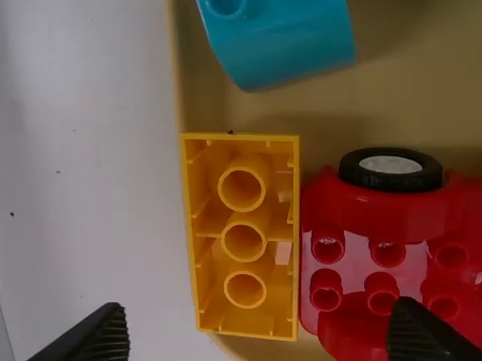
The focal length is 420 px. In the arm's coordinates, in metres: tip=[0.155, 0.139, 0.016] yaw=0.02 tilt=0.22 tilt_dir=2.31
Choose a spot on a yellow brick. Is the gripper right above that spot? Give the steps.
Yellow brick: at (245, 270)
Spot straight below the gripper: (274, 254)
Offset right in the image ≈ -0.008 m
Offset up in the image ≈ -0.003 m
Image right, in the arm's axes = (cos(yaw), sin(yaw)) = (cos(0.02), sin(0.02)) = (1.000, 0.020)
Image up, in the arm's axes = (-sin(yaw), cos(yaw)) = (-0.020, 1.000)
Move = offset right * image right + offset up * image up = -0.008 * (1.000, 0.020) + (-0.003) * (-0.020, 1.000) = (-0.008, -0.003) m
Target = tip + move = (0.155, 0.139) + (-0.008, -0.003) = (0.147, 0.136) m
Distance to move = sqrt((-0.008)^2 + (-0.003)^2) = 0.009 m
Lined up (within 0.02 m)? 0.009 < 0.02, so yes
